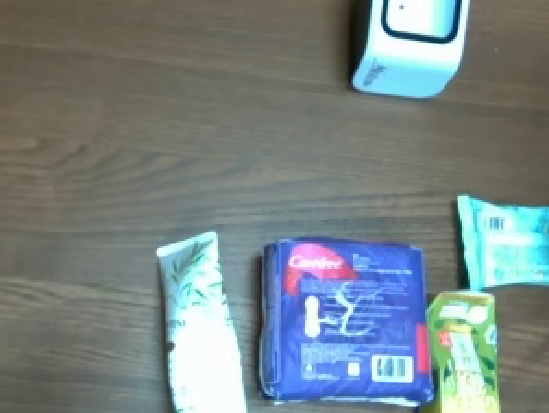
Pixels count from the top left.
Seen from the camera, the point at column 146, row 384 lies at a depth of 47.1 cm.
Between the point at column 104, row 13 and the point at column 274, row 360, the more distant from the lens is the point at column 104, row 13.
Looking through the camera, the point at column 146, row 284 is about 49.3 cm away.
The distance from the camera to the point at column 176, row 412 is 43.9 cm.
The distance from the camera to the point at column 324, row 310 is 46.2 cm.
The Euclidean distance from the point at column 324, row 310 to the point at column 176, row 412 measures 13.5 cm.
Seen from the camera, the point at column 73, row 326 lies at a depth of 47.0 cm.
